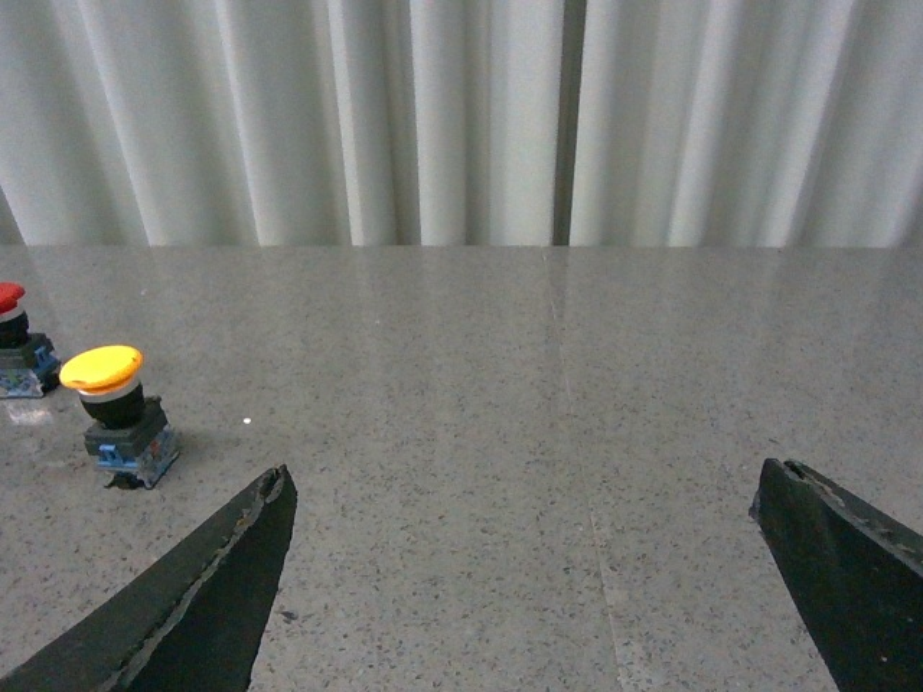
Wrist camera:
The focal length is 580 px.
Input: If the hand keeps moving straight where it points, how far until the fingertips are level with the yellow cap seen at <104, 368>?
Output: Approx. 16.7 cm
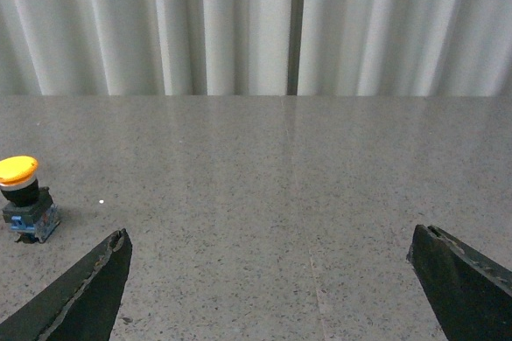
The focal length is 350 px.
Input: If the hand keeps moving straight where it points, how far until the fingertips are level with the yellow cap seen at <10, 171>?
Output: Approx. 16.4 cm
